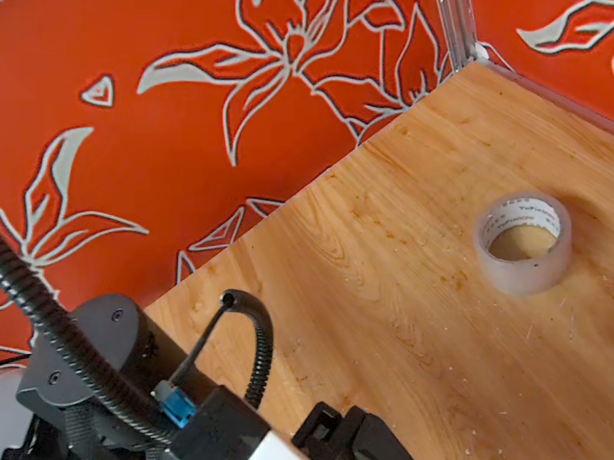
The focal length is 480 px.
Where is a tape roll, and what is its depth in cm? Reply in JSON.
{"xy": [522, 278], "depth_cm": 47.7}
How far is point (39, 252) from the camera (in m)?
0.678
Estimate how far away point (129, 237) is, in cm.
72.5
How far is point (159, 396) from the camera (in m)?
0.194
